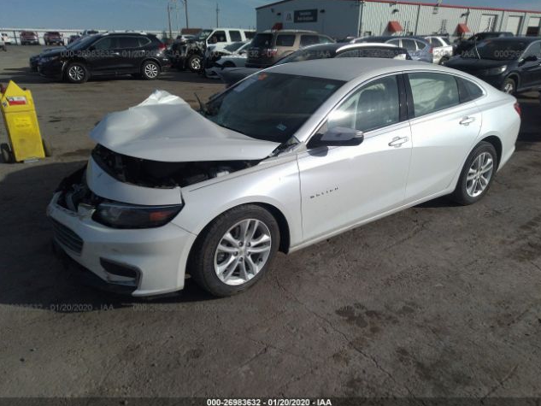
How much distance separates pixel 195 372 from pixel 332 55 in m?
8.77

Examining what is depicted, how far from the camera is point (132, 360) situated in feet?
8.04

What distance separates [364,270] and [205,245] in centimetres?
144

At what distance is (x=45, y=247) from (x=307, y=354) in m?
2.57

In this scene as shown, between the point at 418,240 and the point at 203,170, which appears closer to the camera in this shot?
the point at 203,170

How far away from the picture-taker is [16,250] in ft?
11.7

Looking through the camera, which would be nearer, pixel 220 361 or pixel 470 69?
pixel 220 361

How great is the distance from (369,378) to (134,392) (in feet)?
4.34

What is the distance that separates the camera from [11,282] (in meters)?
3.14

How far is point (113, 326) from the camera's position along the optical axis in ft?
8.95

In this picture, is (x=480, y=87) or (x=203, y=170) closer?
(x=203, y=170)

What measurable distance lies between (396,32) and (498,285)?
36763 mm

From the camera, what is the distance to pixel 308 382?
229 cm

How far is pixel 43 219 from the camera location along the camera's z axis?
13.6 feet

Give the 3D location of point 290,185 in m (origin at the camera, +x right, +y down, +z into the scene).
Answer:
(0.14, -0.13, 2.94)

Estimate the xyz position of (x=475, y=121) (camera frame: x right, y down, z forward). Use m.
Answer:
(2.11, -0.84, 4.16)

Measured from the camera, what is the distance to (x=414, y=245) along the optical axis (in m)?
3.79

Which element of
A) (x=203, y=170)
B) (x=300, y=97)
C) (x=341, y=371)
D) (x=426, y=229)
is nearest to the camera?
(x=341, y=371)

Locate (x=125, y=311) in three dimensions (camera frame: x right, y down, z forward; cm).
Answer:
(-103, 77, 287)

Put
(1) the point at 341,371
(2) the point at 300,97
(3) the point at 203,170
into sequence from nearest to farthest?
(1) the point at 341,371
(3) the point at 203,170
(2) the point at 300,97

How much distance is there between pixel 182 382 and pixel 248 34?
833 inches

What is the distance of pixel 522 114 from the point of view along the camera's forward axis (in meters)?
10.1

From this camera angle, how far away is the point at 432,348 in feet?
8.35
